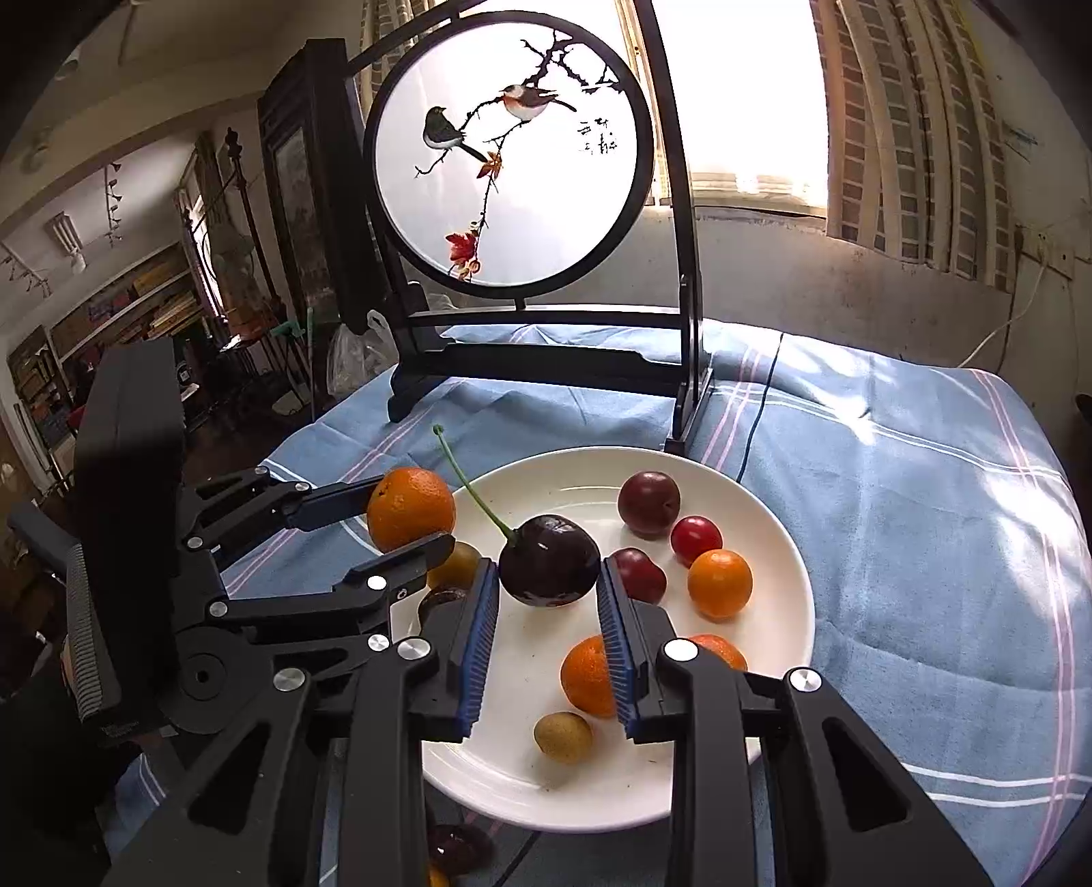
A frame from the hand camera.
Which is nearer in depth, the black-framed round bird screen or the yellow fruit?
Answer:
yellow fruit
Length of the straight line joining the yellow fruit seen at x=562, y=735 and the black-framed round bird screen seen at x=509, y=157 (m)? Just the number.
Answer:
0.420
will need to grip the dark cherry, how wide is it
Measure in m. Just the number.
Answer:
0.030
